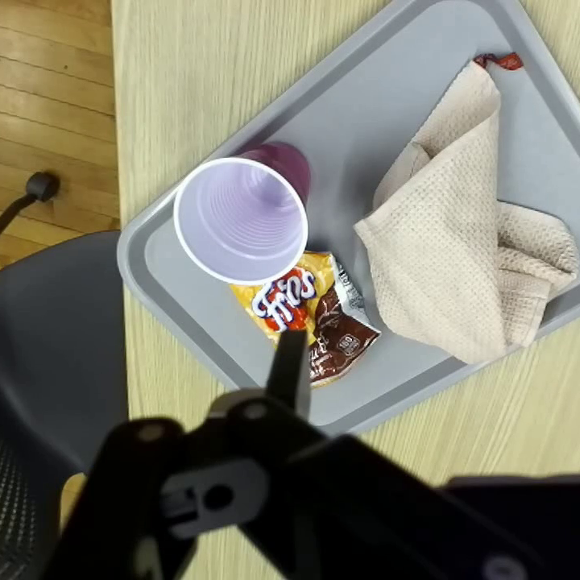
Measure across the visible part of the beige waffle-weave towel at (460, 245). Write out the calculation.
Actual span ≈ 18.6 cm
Endpoints: (409, 143), (512, 346)
Apparent span = √((512 - 409)² + (346 - 143)²) = 228 px
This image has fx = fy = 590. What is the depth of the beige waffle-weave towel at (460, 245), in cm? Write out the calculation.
Depth = focal length × actual span / apparent span = 590 × 18.6 / 228 = 48.1 cm
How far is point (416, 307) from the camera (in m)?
0.474
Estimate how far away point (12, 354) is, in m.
0.996
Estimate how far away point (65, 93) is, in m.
1.236
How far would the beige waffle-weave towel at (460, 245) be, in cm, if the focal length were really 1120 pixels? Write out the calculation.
Depth = focal length × actual span / apparent span = 1120 × 18.6 / 228 = 91.4 cm
